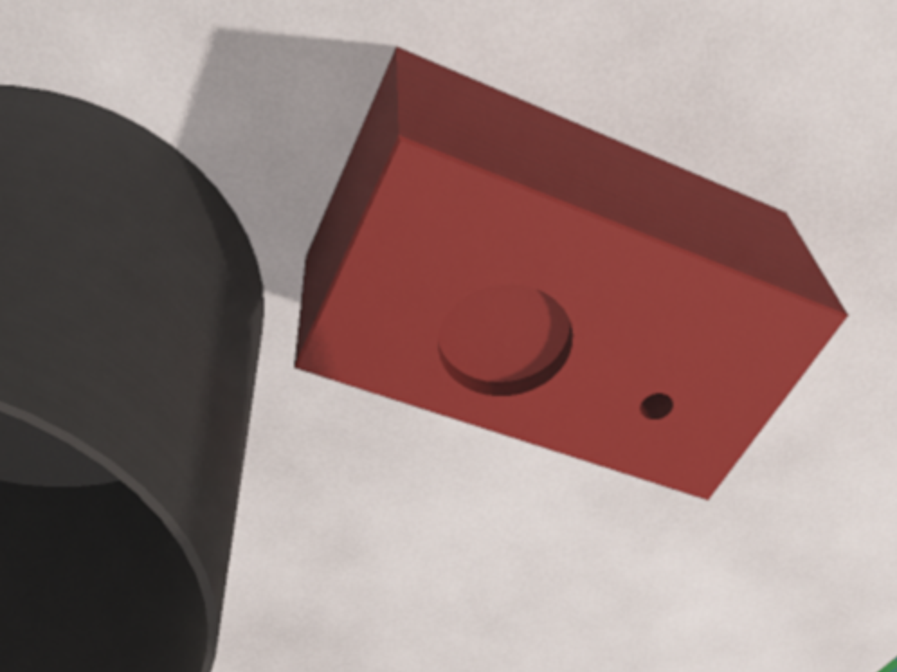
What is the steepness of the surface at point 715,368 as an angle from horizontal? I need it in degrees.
0
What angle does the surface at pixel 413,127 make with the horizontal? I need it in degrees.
90
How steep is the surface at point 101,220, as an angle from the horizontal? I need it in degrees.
90
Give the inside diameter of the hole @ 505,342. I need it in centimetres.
2
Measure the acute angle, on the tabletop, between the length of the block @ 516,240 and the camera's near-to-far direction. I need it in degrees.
62
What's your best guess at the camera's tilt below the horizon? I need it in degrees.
56
